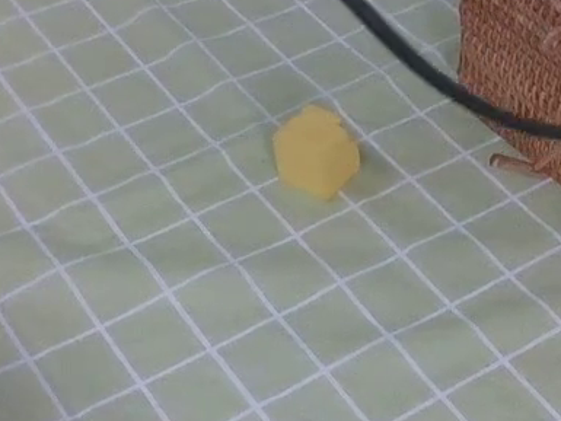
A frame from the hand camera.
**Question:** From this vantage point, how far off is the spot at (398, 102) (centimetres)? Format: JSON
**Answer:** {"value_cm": 82.6}

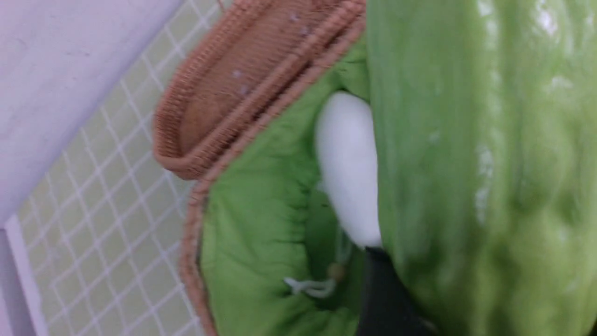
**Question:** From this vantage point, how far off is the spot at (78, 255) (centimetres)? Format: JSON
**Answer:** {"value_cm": 52.5}

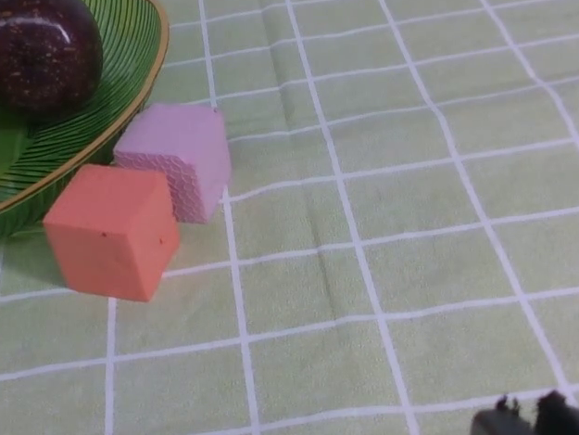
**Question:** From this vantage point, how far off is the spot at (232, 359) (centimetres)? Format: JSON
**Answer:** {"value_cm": 28.3}

